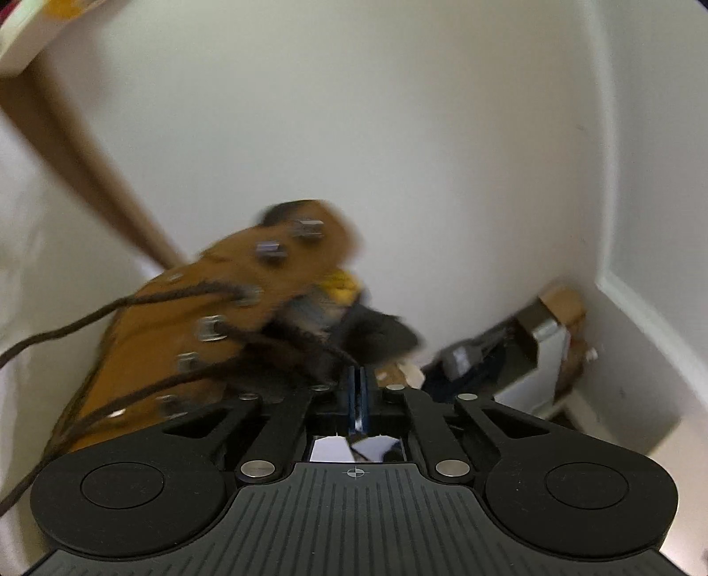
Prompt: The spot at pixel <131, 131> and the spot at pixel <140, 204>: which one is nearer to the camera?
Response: The spot at pixel <131, 131>

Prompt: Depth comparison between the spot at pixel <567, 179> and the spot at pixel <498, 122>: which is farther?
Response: The spot at pixel <567, 179>

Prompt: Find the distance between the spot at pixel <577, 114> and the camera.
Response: 1.51 m

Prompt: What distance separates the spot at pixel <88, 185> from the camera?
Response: 1.07 m

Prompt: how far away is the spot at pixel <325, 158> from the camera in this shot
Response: 1.46 m

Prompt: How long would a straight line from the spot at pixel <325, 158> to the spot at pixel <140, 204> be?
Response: 0.92 m

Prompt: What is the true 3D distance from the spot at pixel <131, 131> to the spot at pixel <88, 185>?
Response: 0.31 m

